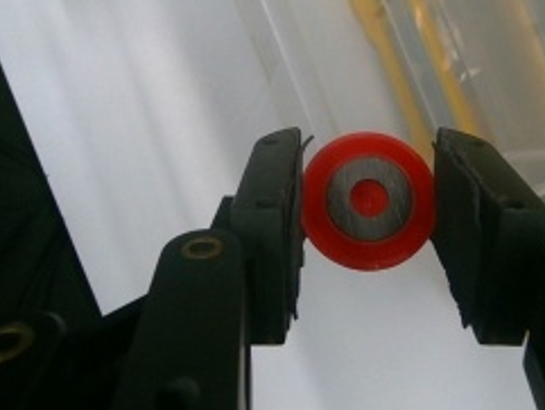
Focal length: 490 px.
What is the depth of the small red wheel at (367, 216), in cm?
9.1
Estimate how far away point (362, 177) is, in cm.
9.2
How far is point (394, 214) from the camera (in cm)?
9.1
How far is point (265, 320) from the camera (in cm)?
7.8
